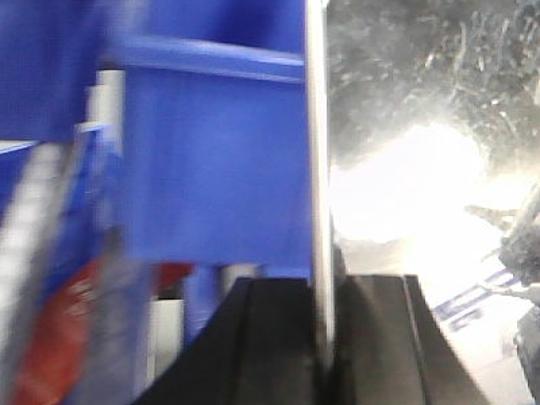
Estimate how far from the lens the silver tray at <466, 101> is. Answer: 16.3 cm
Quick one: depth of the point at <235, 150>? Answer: 46.2 cm
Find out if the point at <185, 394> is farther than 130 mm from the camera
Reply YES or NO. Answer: NO
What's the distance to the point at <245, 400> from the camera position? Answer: 8.4 cm
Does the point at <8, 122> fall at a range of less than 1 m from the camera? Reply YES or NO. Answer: YES
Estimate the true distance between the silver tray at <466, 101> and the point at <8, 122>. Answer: 61.6 cm
